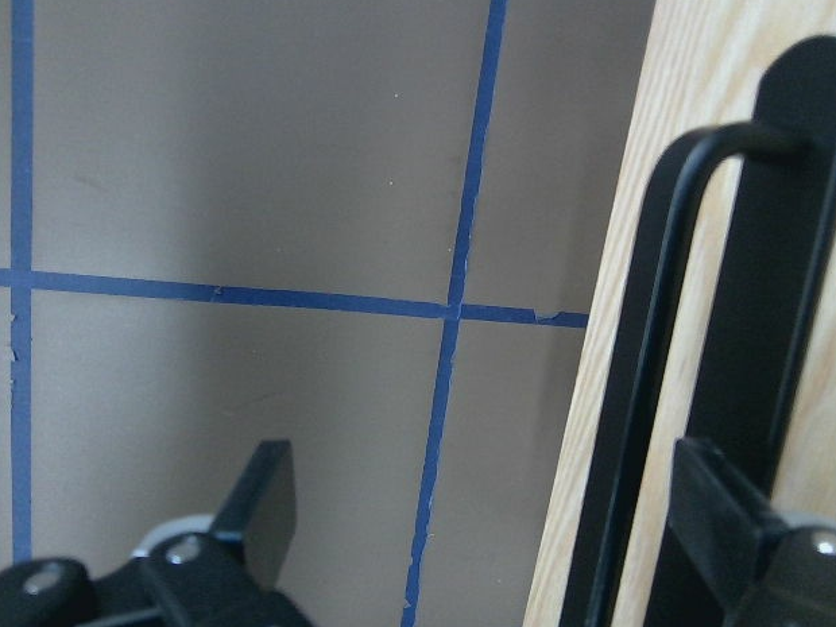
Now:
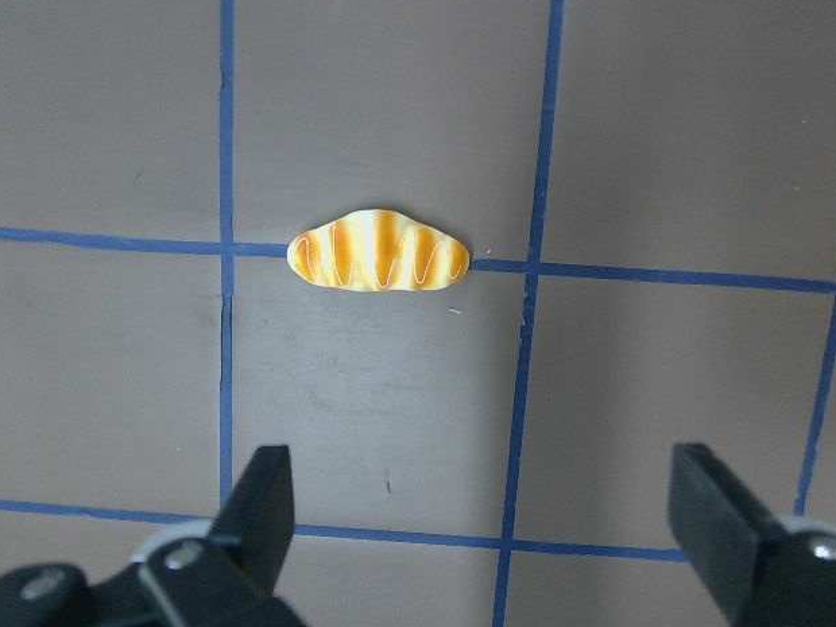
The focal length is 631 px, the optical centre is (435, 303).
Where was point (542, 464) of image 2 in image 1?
[66, 547]
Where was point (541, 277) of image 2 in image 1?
[37, 289]
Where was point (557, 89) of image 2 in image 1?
[36, 13]
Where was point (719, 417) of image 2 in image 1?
[309, 474]
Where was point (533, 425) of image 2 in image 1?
[46, 496]
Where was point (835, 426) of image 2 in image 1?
[452, 479]
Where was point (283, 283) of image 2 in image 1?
out of view
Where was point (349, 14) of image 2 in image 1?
out of view
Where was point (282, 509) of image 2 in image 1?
on the gripper
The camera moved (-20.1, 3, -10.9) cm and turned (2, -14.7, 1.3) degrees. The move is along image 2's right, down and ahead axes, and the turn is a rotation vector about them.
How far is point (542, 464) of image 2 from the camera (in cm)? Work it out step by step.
Match in image 1: (66, 547)
Lens distortion: small
Corrected for the turn = (66, 547) rotated by (-2, 14.7, -1.3) degrees = (260, 552)
Shift in x = 260 - 542 = -282 px
Pixels from centre = 260 - 435 = -175 px
Depth = (focal length * move right - pixels from centre * move ahead) / shift = (631 * (-20.1) - (-175) * (-10.9)) / (-282) = (-12683.1 - 1907.5) / (-282) = -14590.6 / (-282) = 51.7 cm
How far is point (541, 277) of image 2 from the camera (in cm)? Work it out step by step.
Match in image 1: (37, 289)
Lens distortion: small
Corrected for the turn = (37, 289) rotated by (-2, 14.7, -1.3) degrees = (236, 318)
Shift in x = 236 - 541 = -305 px
Pixels from centre = 236 - 435 = -199 px
Depth = (focal length * move right - pixels from centre * move ahead) / shift = (631 * (-20.1) - (-199) * (-10.9)) / (-305) = (-12683.1 - 2169.1) / (-305) = -14852.2 / (-305) = 48.7 cm
